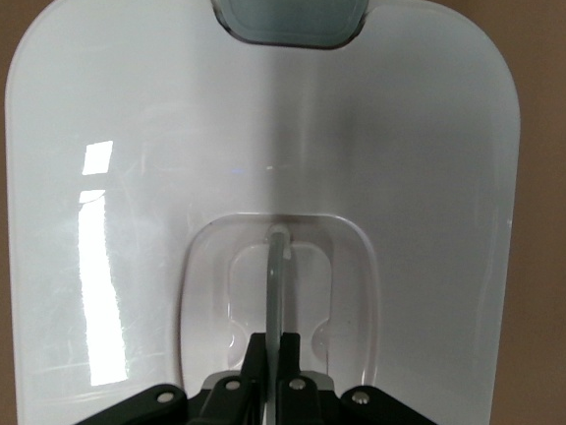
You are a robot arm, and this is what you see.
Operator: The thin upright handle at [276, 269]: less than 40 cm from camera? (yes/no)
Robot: Yes.
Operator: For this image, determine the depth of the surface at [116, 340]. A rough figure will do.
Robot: 20 cm.
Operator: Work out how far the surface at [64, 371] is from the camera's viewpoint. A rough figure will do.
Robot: 19 cm.
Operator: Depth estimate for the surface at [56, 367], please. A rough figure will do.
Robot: 19 cm.
